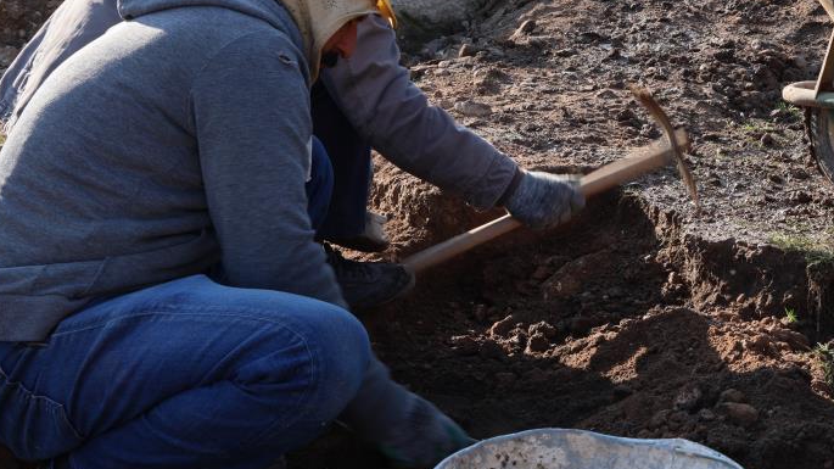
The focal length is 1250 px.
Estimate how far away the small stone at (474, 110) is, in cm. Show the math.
Edges: (454, 106), (491, 112)
Actual span ≈ 15.5 cm
Apparent span = sqrt((491 - 454)^2 + (112 - 106)^2) = 37 px
Distance = focal length * actual span / apparent span = 1250 * 15.5 / 37 = 523.6 cm
